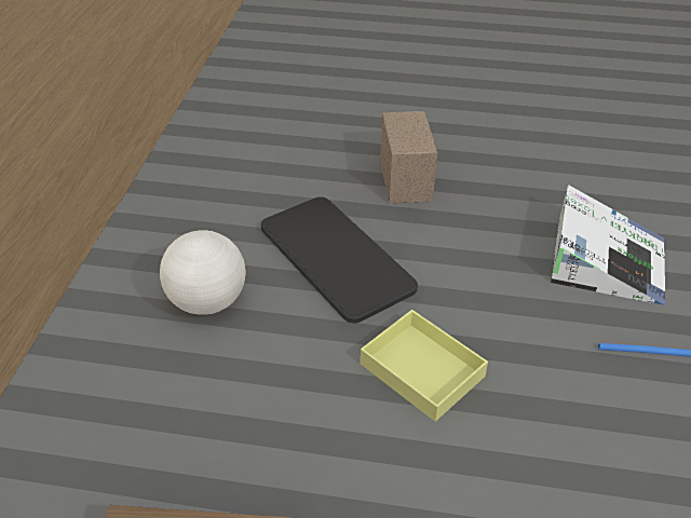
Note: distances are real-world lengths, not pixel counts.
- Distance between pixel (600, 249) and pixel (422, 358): 186 millimeters
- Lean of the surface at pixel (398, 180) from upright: 0 degrees
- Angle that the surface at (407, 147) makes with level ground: 1 degree
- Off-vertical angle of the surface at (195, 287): 23 degrees
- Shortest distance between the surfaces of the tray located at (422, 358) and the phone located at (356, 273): 23 millimeters
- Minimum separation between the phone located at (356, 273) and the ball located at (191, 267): 51 millimeters
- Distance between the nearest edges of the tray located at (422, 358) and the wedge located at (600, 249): 120 millimeters
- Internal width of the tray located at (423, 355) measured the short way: 55 millimeters
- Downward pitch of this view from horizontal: 42 degrees
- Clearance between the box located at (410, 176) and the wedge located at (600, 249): 118 millimeters
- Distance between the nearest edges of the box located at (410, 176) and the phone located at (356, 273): 48 millimeters
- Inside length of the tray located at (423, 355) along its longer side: 71 millimeters
